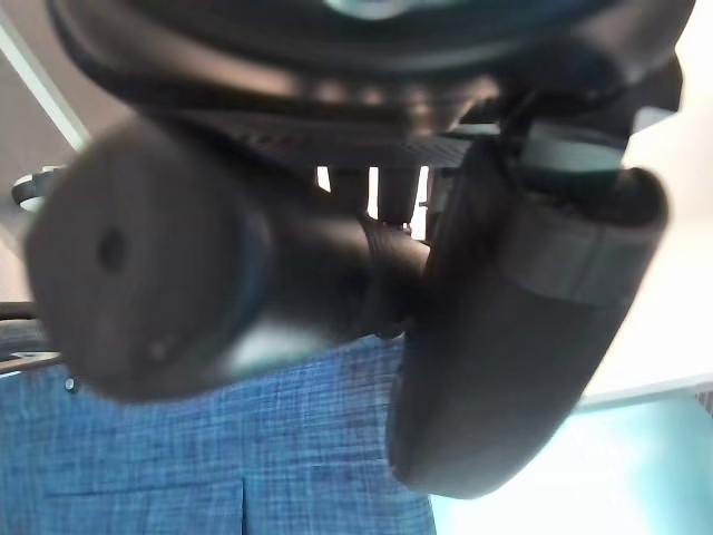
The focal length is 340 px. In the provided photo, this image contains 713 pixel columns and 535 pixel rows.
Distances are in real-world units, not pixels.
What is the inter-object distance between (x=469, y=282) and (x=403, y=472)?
2.38 inches

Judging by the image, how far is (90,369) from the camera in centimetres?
3.7

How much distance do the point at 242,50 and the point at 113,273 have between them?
0.03m

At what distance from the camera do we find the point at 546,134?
5.5cm

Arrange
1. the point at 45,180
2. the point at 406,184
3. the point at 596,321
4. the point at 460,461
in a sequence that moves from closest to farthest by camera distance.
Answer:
the point at 596,321, the point at 460,461, the point at 406,184, the point at 45,180

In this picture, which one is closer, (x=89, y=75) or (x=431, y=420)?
(x=89, y=75)

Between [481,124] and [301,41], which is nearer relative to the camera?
[301,41]

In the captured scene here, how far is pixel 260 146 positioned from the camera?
6.8cm

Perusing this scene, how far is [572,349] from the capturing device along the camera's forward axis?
0.07 metres

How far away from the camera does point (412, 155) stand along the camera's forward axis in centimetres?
8.4

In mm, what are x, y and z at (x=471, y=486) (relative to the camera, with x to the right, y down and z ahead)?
(27, 55, 90)

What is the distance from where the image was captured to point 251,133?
61 millimetres

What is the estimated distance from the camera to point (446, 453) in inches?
3.33

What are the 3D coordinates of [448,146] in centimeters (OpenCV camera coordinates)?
(1.8, -3.1, 7.8)

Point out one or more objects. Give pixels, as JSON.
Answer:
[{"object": "blue cloth", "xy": [201, 446]}]

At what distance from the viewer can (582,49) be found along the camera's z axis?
45 millimetres

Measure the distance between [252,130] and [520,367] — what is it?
0.07m

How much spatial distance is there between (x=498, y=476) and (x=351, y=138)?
89 mm
